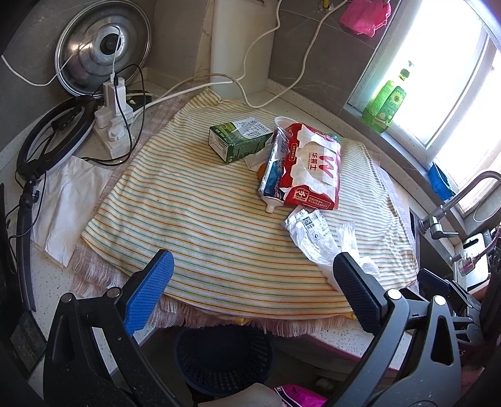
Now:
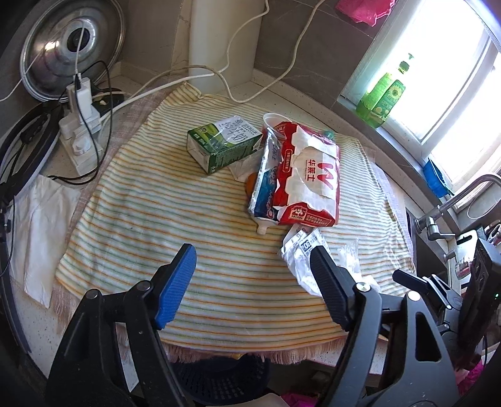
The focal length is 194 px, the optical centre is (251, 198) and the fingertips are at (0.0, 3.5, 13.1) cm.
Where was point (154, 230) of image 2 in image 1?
[177, 202]
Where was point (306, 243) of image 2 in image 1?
[307, 219]
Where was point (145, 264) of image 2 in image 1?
[167, 229]
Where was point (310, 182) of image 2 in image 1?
[313, 170]
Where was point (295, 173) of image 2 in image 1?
[299, 162]
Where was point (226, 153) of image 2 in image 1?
[242, 145]
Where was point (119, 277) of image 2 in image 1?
[142, 238]
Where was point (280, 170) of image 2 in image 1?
[286, 159]
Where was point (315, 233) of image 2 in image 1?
[316, 213]
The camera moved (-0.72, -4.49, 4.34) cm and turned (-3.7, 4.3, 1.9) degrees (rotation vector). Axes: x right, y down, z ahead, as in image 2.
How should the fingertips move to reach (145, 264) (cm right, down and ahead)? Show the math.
In image 1: (167, 229)
Lens distortion: too large to triangulate
Depth by eye ~ 18.4 cm
Right of the camera ~ -11.9 cm
Down from the camera ~ 7.4 cm
From the fingertips = (right, down, depth) - fingertips = (-11.9, 7.4, 18.4) - (0.0, 3.5, 13.1) = (-11.9, 3.9, 5.3) cm
Would closing now pinch that exact spot? no
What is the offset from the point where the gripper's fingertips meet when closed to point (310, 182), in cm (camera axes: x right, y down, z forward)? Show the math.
In image 1: (313, 170)
Lens distortion: small
Without the rotation = (313, 170) rotated by (3.7, -4.3, -1.9) degrees = (297, 156)
Parallax in y = 156 - 182 = -26 px
Pixels from centre = 156 - 198 = -42 px
Depth = (focal length * move down - pixels from centre * move ahead) / parallax = (194 * (-4.49) - (-42) * 4.34) / (-26) = (-871.06 - (-182.28)) / (-26) = -688.78 / (-26) = 26.5 cm
Right of the camera ~ 8.4 cm
Down from the camera ~ -2.3 cm
From the fingertips = (right, down, depth) - fingertips = (8.4, -2.3, 26.5) - (0.0, 3.5, 13.1) = (8.4, -5.8, 13.4) cm
Would closing now pinch that exact spot? no
